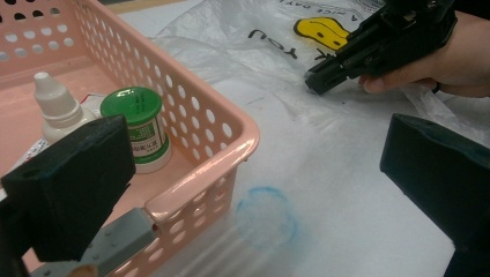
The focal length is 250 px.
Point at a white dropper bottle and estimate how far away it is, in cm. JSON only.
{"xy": [57, 107], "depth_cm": 14.2}
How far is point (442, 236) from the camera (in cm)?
18.6
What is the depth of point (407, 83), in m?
0.247
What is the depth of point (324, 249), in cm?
17.1
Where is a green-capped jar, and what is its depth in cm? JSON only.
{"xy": [138, 127], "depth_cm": 16.4}
